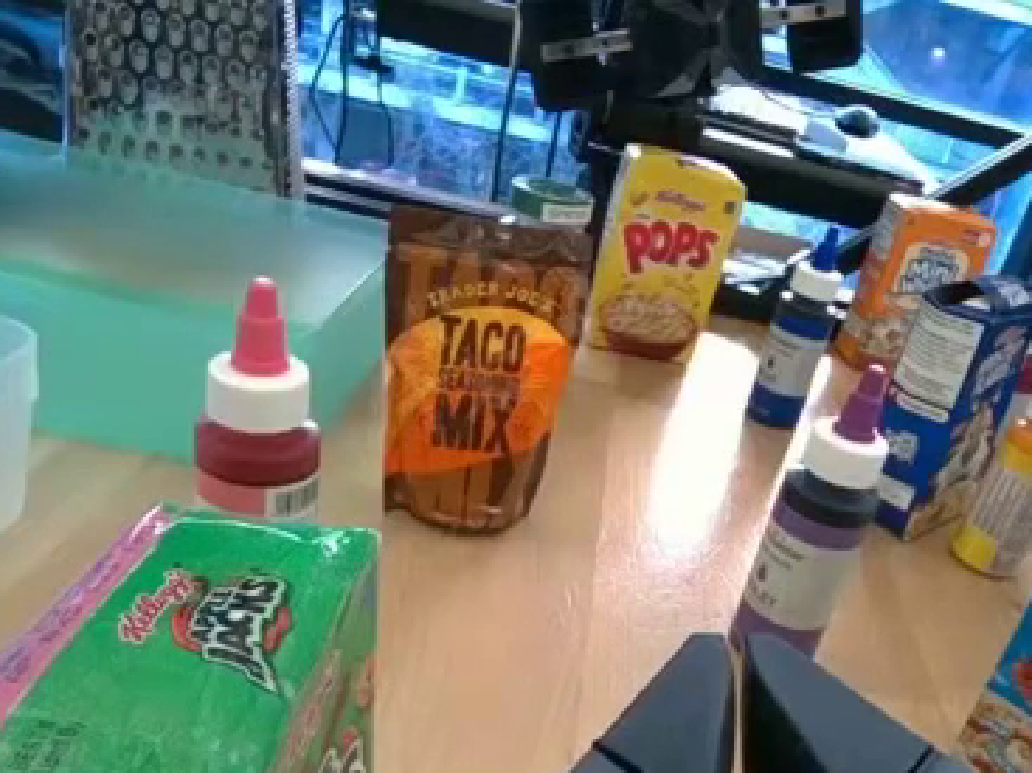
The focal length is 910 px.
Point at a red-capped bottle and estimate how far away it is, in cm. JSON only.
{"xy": [257, 448], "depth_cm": 25.5}
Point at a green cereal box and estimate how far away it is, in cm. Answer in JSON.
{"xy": [164, 726], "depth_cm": 11.0}
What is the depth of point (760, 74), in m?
0.499
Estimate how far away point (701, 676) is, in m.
0.091
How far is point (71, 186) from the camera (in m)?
0.494
